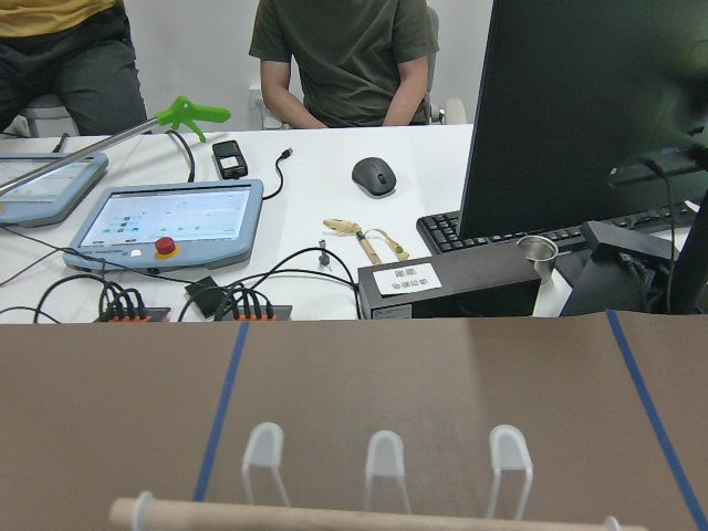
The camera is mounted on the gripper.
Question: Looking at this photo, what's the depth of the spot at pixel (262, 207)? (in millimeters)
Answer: 930 millimeters.

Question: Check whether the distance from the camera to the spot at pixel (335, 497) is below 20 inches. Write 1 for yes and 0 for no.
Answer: 1

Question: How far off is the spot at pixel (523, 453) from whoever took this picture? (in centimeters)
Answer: 27.5 centimeters.

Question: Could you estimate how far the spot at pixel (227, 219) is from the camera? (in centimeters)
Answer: 85.6 centimeters.

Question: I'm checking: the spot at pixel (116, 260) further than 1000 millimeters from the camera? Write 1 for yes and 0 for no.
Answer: 0

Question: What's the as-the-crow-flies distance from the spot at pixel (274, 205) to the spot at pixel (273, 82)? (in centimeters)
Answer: 68.2 centimeters.

